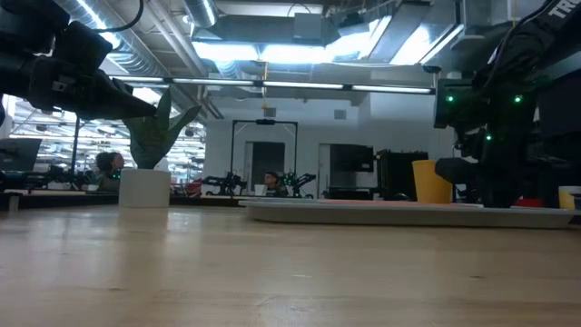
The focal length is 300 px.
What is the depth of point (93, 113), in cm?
37.7
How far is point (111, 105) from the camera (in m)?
0.39
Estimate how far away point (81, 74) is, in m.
0.36
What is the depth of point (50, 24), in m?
0.39
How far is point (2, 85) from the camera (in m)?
0.37
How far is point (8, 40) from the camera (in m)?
0.38
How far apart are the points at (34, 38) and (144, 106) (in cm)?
15.9
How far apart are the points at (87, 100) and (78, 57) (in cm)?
6.0
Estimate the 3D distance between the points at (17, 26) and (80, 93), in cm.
11.7
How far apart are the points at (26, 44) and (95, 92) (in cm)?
11.5
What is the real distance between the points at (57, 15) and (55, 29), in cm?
1.8
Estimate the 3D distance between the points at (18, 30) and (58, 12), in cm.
5.5
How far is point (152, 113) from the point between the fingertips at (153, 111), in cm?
0.5
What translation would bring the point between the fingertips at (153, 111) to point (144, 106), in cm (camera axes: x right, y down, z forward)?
-0.8, -0.5, -0.8
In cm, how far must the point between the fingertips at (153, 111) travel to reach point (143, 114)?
1.4
